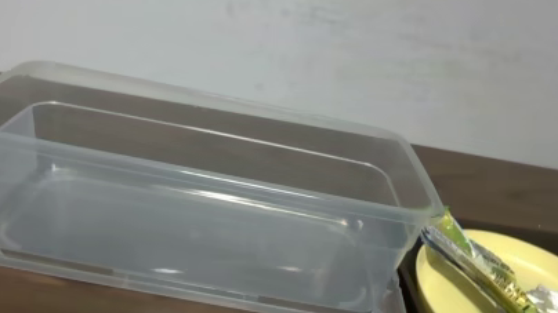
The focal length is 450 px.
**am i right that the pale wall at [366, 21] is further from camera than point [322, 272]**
yes

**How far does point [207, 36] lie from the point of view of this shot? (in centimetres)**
Estimated at 55.4 centimetres.

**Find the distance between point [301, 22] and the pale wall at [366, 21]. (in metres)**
Straight line: 0.078 metres.

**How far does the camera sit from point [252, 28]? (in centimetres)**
55.2 centimetres, roughly.

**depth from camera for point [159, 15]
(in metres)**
Close to 0.541 metres.

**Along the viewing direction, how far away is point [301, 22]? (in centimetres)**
Around 55.2 centimetres.

